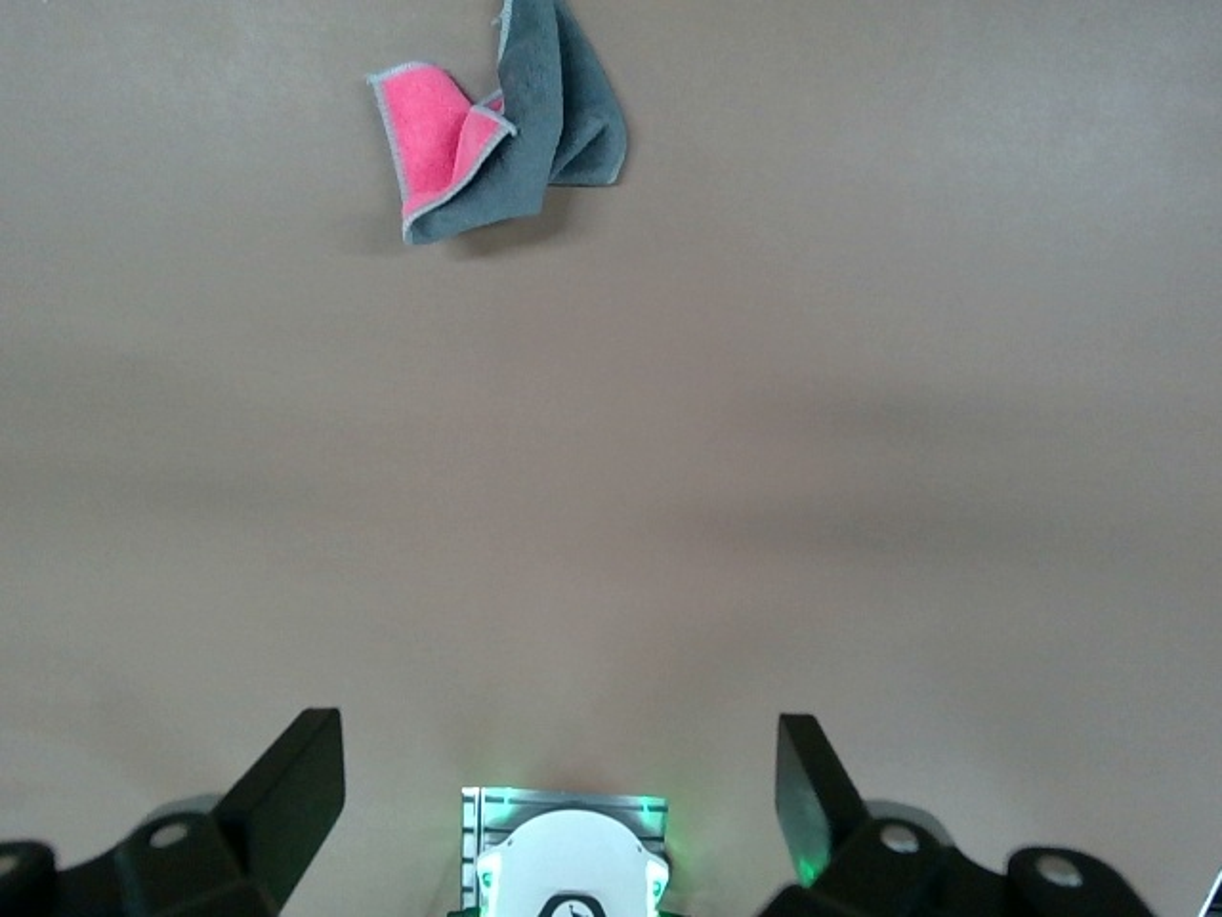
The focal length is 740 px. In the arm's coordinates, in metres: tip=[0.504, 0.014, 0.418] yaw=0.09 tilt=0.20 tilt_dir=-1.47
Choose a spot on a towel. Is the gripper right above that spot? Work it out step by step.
Towel: at (493, 127)
Going straight down, the gripper lands at: (593, 369)
Error right in the picture ≈ -0.056 m
Error up in the picture ≈ 0.163 m
Picture right, in the arm's axes = (cos(yaw), sin(yaw)) = (cos(0.09), sin(0.09)) = (0.996, 0.090)
Picture up, in the arm's axes = (-sin(yaw), cos(yaw)) = (-0.090, 0.996)
Move = error right · picture right + error up · picture up = -0.056 · (0.996, 0.090) + 0.163 · (-0.090, 0.996) = (-0.070, 0.157) m
Goal = tip + move = (0.504, 0.014) + (-0.070, 0.157) = (0.434, 0.171) m
Distance to move = √((-0.070)² + 0.157²) = 0.172 m
Lined up (within 0.02 m)? 0.172 ≥ 0.02, so no
